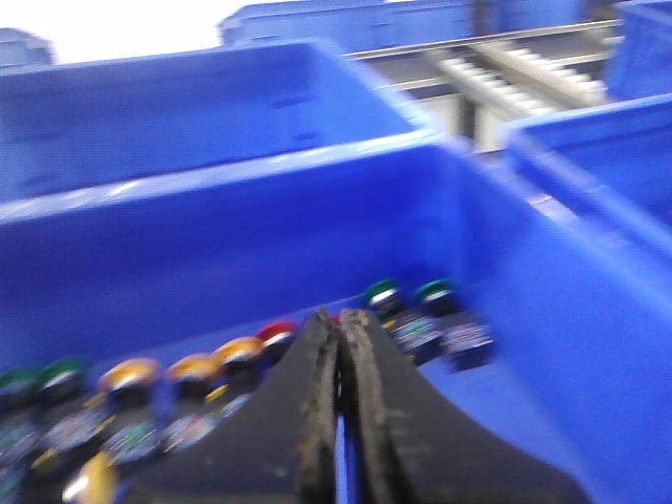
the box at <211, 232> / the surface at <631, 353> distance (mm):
288
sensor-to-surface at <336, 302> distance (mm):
475
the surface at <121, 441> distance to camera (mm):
345
